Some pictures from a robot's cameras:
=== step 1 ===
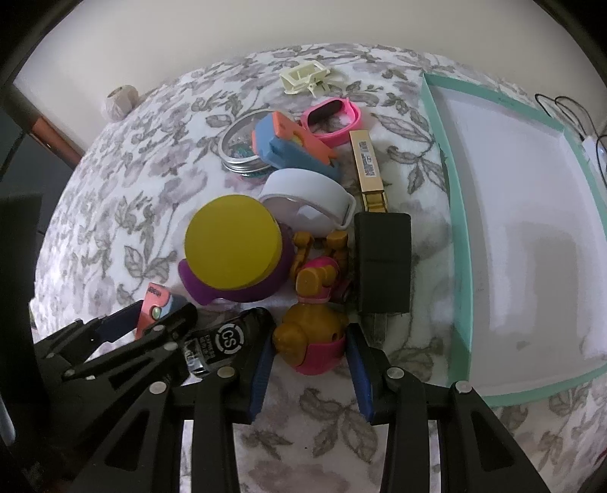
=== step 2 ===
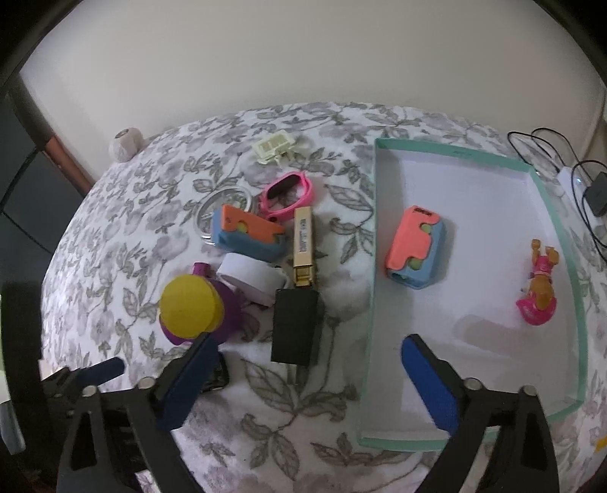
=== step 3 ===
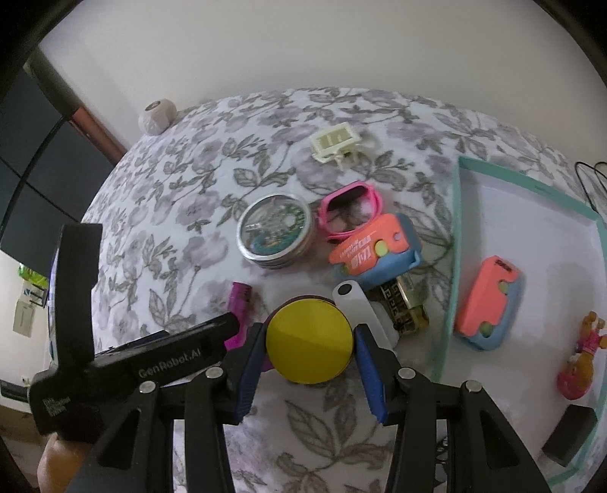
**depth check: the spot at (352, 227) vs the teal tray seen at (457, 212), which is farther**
the spot at (352, 227)

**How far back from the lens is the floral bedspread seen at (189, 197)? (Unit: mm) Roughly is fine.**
285 millimeters

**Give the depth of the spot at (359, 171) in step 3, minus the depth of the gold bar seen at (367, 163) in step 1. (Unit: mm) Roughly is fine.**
78 millimeters

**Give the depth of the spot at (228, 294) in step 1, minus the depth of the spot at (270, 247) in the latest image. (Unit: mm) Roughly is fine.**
-58 millimeters

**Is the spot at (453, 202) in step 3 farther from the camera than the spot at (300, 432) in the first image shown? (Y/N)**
Y

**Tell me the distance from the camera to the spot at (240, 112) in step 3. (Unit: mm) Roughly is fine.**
353 millimeters

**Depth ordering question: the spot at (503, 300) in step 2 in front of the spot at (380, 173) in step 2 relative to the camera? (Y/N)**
Y

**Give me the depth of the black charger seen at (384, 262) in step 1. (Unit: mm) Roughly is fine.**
106 millimeters

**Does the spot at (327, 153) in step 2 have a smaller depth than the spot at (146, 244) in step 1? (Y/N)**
N

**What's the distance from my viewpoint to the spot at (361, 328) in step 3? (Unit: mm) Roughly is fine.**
109 millimeters

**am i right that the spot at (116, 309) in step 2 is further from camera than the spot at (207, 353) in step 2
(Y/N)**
Y

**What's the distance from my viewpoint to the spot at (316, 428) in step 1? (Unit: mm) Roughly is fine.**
120 millimeters

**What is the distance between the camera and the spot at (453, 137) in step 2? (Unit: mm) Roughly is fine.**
253 millimeters

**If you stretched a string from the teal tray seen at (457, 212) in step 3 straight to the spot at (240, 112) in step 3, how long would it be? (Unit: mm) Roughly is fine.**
398 millimeters

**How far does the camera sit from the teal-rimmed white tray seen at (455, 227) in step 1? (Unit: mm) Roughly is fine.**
128 millimeters

